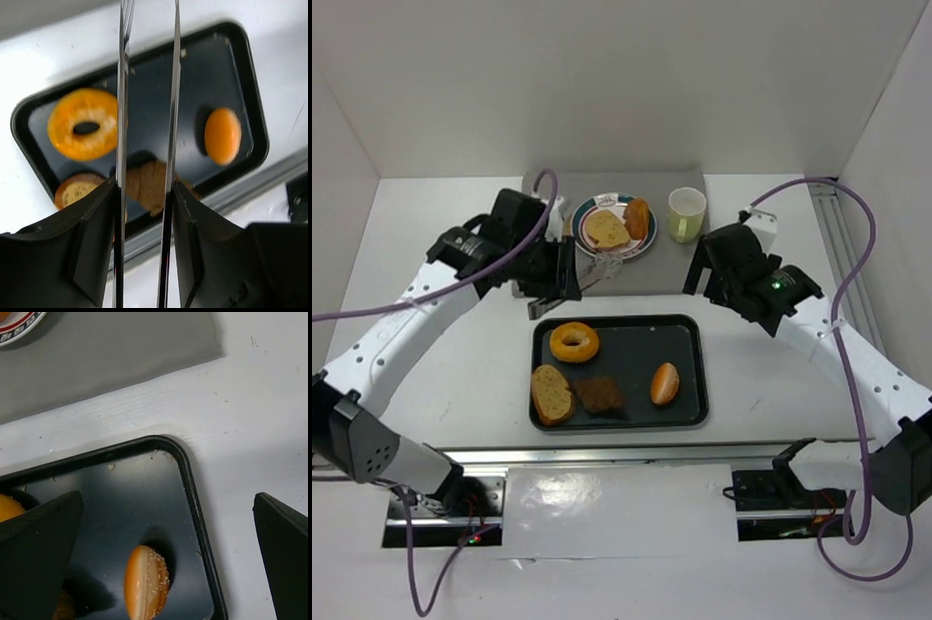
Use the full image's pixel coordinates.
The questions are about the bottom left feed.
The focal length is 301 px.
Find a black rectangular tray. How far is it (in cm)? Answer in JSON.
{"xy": [157, 486], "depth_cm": 34.2}
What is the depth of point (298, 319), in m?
0.307
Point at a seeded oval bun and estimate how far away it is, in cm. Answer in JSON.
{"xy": [147, 586], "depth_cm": 30.3}
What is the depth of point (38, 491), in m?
0.367
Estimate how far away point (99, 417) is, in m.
0.349
